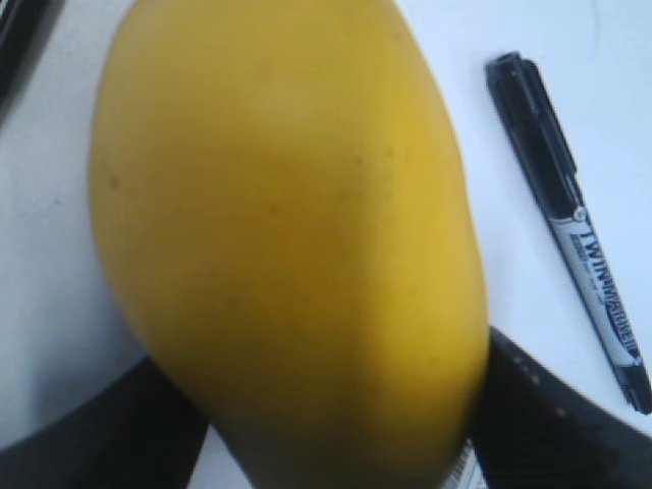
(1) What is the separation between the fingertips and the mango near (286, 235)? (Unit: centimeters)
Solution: Approximately 6.2cm.
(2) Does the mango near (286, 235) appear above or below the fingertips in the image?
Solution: Above.
